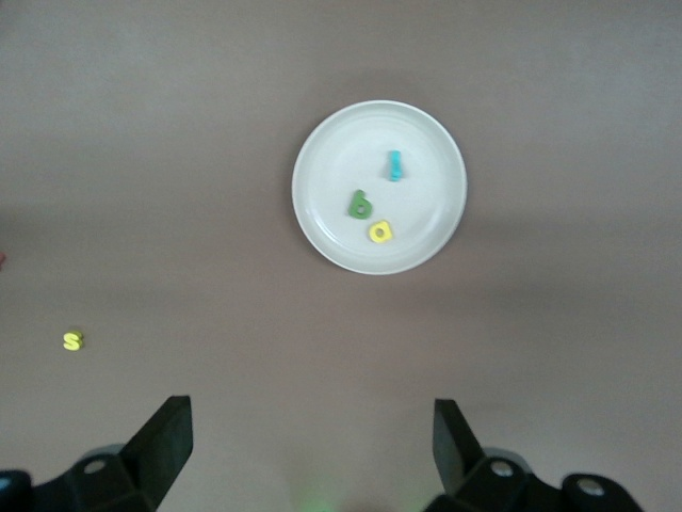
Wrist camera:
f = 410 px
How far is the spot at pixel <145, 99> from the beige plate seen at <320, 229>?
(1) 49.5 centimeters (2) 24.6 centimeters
2
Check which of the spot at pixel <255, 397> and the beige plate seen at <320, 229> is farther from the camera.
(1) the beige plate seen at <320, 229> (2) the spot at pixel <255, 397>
2
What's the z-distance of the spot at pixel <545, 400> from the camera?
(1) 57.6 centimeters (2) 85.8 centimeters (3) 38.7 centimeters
1
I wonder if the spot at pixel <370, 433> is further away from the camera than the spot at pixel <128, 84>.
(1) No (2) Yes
2
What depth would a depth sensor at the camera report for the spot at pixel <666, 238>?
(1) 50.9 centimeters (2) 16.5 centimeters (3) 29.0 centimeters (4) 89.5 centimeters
1
